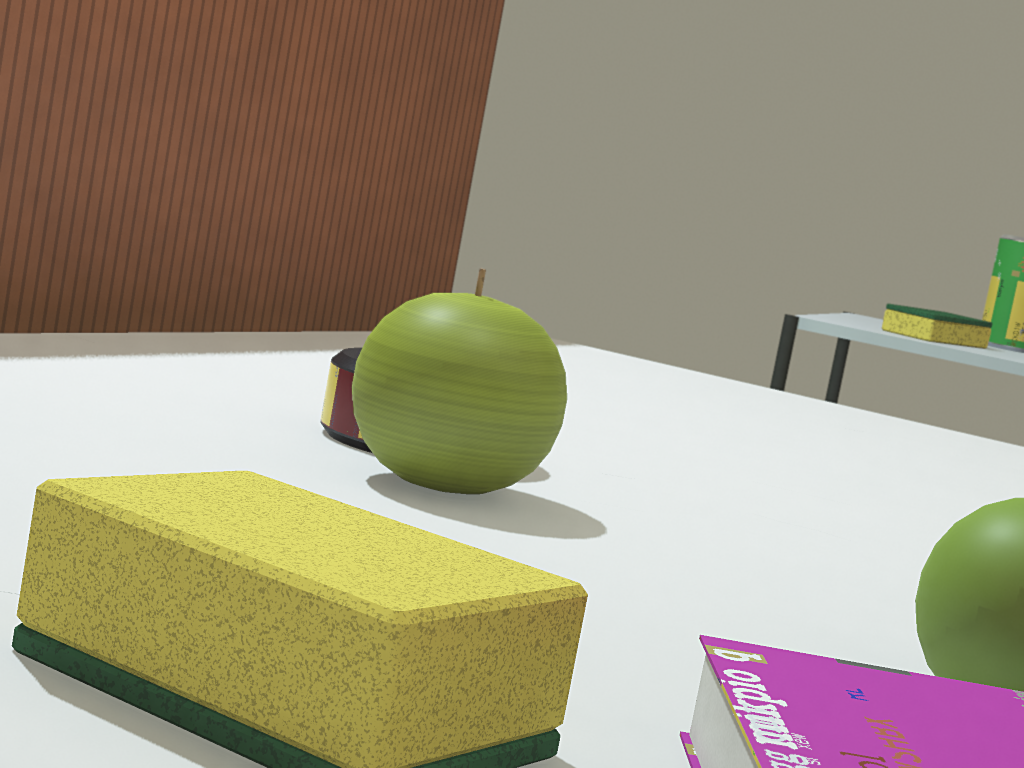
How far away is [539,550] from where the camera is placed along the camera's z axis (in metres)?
0.617

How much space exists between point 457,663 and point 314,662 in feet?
0.093

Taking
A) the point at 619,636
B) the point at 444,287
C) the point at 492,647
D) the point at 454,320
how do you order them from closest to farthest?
the point at 492,647
the point at 619,636
the point at 454,320
the point at 444,287

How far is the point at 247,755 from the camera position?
36.5 centimetres

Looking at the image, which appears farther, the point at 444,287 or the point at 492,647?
the point at 444,287

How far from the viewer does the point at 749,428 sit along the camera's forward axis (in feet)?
3.481

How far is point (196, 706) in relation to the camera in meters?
0.374

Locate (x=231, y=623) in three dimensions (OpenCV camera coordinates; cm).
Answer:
(-5.6, 4.8, 36.8)

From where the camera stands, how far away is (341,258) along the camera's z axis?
1.281m

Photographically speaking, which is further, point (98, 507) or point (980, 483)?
point (980, 483)

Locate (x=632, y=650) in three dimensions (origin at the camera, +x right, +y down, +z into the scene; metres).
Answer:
(0.033, 0.073, 0.508)

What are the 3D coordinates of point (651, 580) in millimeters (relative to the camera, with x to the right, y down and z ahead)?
(46, 64, 603)

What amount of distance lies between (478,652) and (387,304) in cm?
99.5

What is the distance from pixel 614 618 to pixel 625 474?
272mm

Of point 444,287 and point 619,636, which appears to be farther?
point 444,287

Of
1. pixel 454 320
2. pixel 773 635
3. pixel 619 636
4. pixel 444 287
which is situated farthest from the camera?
pixel 444 287

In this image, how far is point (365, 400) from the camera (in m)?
0.668

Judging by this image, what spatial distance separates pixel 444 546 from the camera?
1.347ft

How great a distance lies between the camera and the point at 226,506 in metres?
0.410

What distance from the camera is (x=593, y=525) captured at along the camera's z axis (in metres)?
0.679

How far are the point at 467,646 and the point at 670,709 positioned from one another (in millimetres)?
109

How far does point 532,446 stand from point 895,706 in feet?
0.922

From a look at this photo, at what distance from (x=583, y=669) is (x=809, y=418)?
716mm
